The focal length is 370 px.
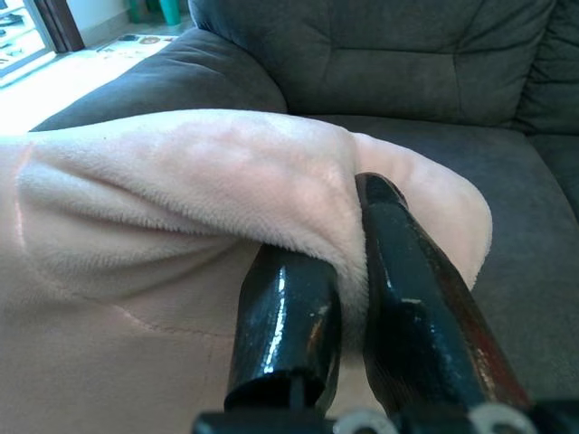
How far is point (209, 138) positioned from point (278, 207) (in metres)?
0.024

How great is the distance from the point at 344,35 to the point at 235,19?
0.696ft

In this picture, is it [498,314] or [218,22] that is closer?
[498,314]

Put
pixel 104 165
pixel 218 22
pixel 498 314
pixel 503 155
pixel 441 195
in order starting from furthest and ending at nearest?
pixel 218 22 > pixel 503 155 > pixel 498 314 > pixel 441 195 > pixel 104 165

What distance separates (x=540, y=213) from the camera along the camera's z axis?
0.506 metres

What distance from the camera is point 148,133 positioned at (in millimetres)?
78

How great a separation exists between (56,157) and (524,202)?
1.929ft

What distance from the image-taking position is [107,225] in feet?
0.247

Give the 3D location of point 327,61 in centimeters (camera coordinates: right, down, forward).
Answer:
(7.4, -28.4, 70.4)

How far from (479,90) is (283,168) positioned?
2.472 feet

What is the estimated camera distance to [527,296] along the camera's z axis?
0.420m

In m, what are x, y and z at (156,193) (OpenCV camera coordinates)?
(-0.026, -0.003, 0.069)

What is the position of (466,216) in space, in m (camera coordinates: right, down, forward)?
(0.050, 0.002, 0.103)

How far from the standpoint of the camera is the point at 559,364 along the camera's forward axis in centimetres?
38.6

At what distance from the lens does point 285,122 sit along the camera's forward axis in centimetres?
8.2

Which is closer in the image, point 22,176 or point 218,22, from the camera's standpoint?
point 22,176

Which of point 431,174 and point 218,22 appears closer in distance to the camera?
point 431,174

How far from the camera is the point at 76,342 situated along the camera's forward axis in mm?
86

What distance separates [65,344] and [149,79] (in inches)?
22.01

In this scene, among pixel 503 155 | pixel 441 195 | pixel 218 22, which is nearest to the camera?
pixel 441 195

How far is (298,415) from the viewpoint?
5.2 cm

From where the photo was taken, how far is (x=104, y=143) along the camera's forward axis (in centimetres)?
7.8

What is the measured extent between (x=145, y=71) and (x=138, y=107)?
13.1cm
